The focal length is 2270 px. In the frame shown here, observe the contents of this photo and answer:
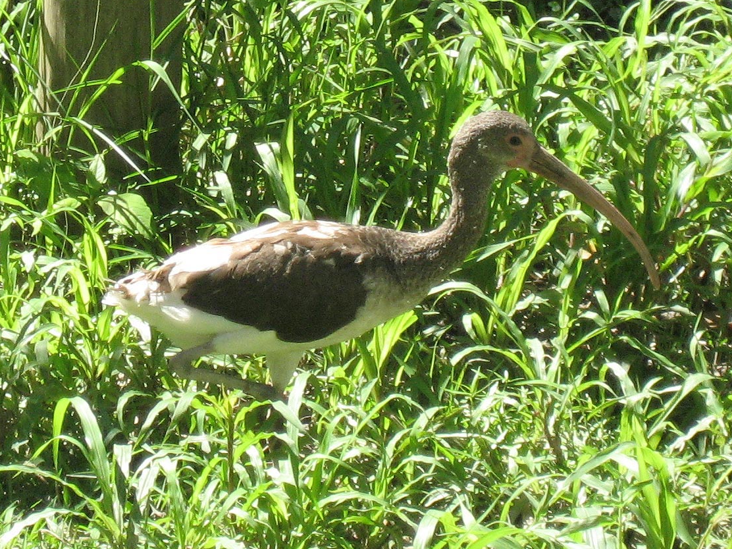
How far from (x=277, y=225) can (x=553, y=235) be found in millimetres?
1441

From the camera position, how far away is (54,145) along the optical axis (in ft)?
31.4

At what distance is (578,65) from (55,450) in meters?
5.17

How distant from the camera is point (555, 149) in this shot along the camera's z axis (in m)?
9.77

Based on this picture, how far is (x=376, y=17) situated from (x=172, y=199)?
3.96 feet

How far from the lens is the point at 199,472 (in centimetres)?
772

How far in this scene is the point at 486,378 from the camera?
8760 millimetres

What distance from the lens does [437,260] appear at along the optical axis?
8038mm

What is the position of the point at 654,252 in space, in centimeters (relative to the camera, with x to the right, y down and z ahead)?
(112, -9, 880)

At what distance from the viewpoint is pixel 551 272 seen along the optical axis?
9.21 metres

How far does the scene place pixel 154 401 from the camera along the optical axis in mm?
8341

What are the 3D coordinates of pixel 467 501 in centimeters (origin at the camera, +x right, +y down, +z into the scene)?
(33, 74, 736)

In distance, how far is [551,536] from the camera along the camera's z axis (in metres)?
6.01

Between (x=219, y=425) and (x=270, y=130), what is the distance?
213cm

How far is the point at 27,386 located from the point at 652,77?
12.1 feet

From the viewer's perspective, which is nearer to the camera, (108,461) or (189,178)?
(108,461)

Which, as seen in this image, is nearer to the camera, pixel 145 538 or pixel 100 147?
pixel 145 538

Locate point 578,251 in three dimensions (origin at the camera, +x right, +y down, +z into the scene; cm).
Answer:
(83, -9, 885)

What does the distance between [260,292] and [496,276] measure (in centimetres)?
159

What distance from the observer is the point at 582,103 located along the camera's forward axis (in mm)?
8934

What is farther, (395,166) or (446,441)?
(395,166)
